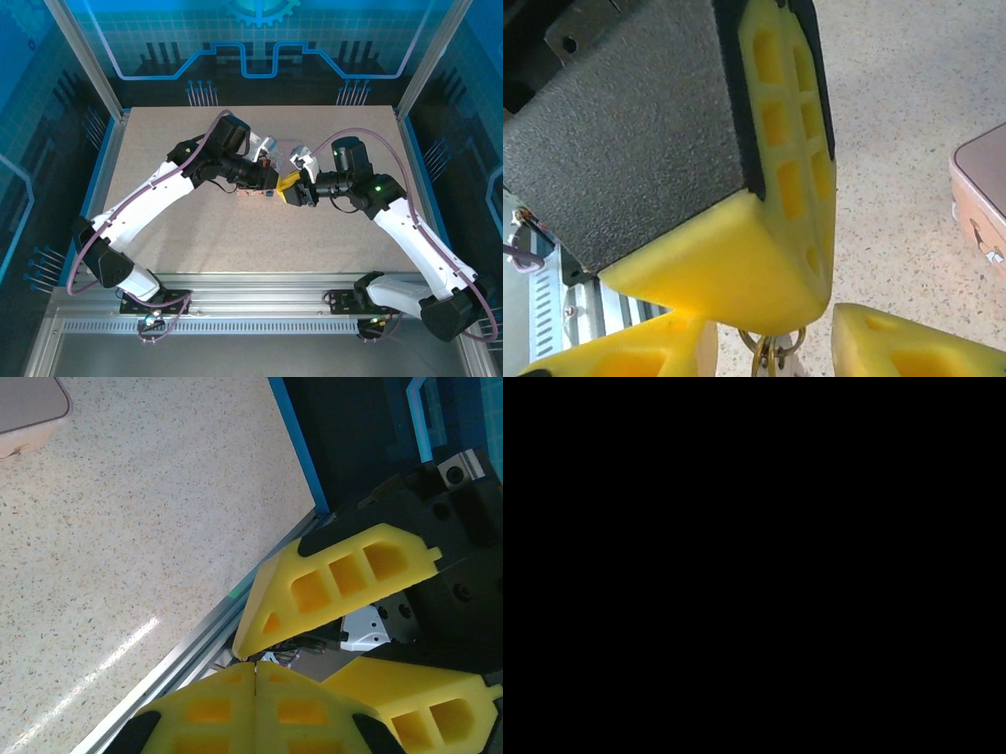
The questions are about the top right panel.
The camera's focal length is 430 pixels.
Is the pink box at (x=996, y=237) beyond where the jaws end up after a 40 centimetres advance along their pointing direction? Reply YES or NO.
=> NO
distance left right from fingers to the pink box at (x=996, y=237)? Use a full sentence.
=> The left/right displacement of the pink box at (x=996, y=237) relative to the tool tip is 0.168 metres right.
